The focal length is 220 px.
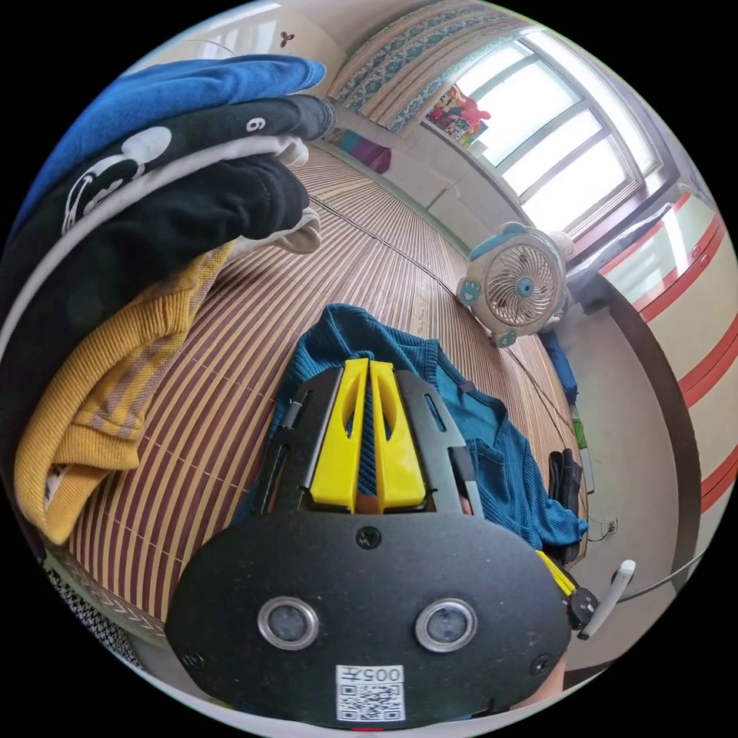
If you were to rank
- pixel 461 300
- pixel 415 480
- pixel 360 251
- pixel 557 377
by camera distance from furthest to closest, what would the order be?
1. pixel 557 377
2. pixel 461 300
3. pixel 360 251
4. pixel 415 480

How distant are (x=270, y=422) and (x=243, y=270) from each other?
182 mm

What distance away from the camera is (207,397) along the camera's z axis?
14.4 centimetres

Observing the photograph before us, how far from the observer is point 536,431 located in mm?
503

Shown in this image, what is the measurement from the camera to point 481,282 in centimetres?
48.6

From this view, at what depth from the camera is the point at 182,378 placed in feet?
0.448

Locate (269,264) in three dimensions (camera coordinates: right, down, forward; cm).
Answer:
(-12.9, -13.8, 23.7)

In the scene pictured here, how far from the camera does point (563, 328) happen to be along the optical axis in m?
1.307

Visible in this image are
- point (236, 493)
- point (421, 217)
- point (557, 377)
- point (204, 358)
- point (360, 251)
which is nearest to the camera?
point (236, 493)

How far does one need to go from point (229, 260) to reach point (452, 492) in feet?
0.685

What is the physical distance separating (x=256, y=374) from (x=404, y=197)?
1304 mm

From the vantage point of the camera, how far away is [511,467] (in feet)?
1.149

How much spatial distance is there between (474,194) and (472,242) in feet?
1.094

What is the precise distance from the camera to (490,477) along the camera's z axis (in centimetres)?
28.3

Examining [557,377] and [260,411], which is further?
[557,377]

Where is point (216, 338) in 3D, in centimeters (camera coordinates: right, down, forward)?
(-14.1, -3.2, 16.7)

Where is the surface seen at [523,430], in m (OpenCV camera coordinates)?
(0.383, 0.141, 0.455)

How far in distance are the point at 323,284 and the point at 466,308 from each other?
44.6 centimetres

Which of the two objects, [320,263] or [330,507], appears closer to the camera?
[330,507]

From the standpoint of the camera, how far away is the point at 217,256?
0.386 ft

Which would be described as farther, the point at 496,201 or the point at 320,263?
the point at 496,201

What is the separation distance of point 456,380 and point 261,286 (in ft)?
1.021

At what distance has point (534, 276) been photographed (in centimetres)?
44.4
